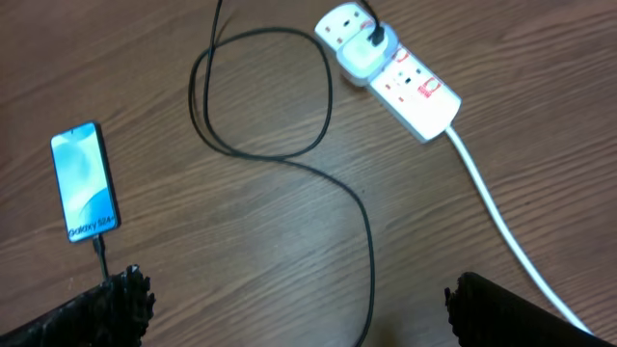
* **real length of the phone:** 15.6 centimetres.
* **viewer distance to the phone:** 44.0 centimetres.
